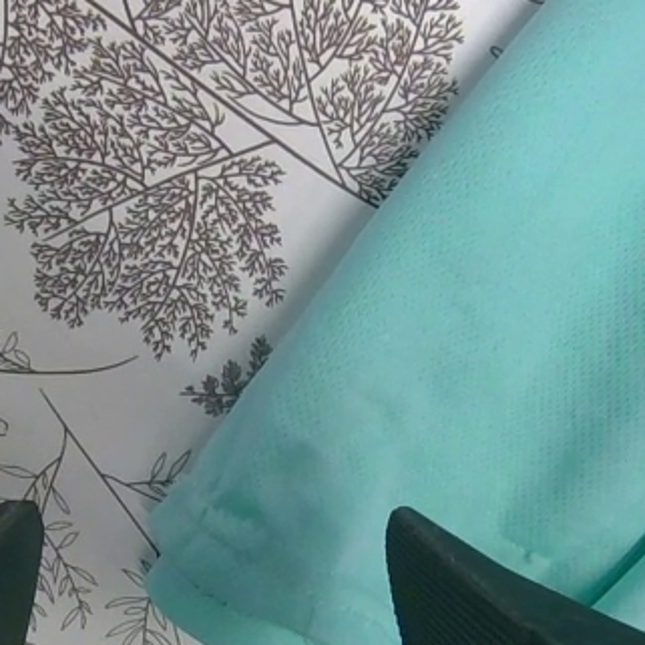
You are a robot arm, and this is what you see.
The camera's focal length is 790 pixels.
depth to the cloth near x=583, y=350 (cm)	18.8
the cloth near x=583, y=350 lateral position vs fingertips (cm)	9.0 right
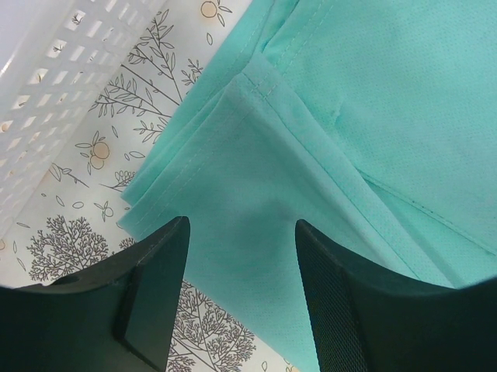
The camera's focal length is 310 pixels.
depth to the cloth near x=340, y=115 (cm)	15.5
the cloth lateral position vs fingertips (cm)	5.1 right
